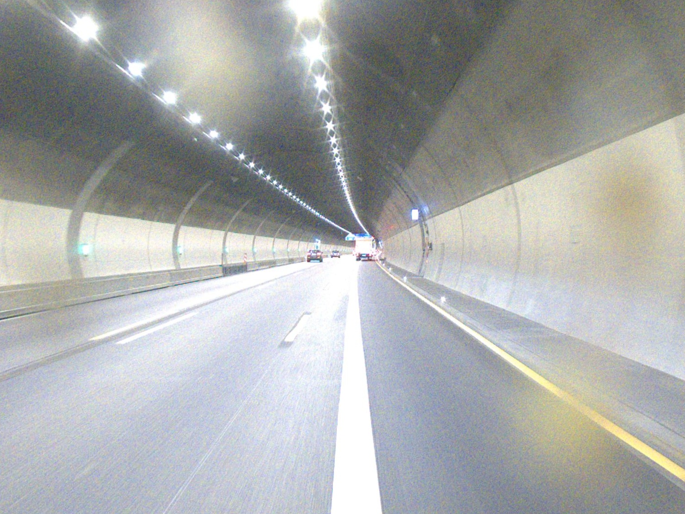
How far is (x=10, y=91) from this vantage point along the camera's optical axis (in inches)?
943

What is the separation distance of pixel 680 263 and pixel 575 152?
4.40 metres

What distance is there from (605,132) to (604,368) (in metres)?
3.84

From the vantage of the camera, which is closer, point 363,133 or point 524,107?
point 524,107

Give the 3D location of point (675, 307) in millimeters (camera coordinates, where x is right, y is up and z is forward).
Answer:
(4112, -588, 9612)

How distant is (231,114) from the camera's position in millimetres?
40021

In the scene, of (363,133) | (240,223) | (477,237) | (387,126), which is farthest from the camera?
(240,223)

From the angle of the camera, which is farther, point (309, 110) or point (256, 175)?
point (256, 175)

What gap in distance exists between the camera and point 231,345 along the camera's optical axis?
12.7m

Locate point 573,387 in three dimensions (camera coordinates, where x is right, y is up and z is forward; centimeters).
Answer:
(262, -140, 887)

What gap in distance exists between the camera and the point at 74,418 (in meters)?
7.15

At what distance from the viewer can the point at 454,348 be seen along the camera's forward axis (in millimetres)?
12757

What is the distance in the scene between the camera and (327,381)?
9.39 m

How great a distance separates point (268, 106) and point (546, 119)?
83.4 feet

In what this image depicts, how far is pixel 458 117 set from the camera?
2114 centimetres

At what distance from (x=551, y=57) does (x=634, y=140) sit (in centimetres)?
230

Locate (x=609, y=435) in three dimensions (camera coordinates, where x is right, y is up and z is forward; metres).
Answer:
(2.29, -1.46, 6.72)

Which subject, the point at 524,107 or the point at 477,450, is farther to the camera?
the point at 524,107

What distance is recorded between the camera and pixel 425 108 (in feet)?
77.5

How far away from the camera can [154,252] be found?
50.4 m

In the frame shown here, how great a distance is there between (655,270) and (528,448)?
516 cm

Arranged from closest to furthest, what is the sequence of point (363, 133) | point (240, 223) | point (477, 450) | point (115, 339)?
point (477, 450) < point (115, 339) < point (363, 133) < point (240, 223)

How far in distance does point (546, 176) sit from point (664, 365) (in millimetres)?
7120
